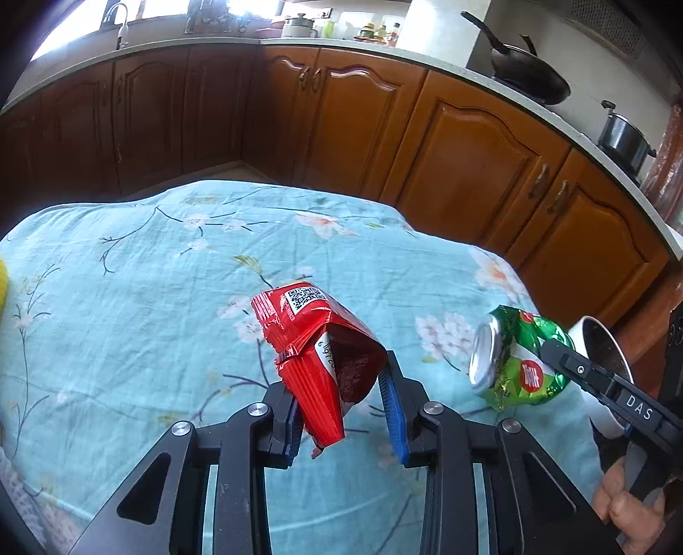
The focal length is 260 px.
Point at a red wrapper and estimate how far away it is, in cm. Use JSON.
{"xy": [331, 361], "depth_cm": 8.5}
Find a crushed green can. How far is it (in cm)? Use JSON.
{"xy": [508, 374], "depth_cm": 13.9}
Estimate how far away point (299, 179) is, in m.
1.022
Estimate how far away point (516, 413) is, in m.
0.164
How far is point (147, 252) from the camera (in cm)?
17.7
